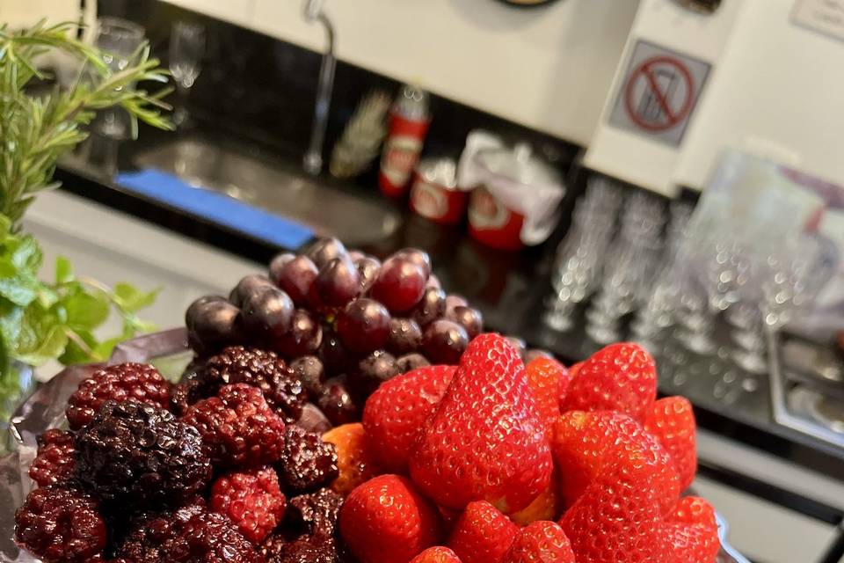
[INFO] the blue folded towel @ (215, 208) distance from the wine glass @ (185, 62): 0.34 meters
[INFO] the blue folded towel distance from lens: 2.03 meters
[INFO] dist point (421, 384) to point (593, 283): 0.90 meters
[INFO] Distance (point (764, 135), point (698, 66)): 0.21 meters
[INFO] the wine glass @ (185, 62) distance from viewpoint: 2.21 meters
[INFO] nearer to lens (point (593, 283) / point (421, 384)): point (421, 384)
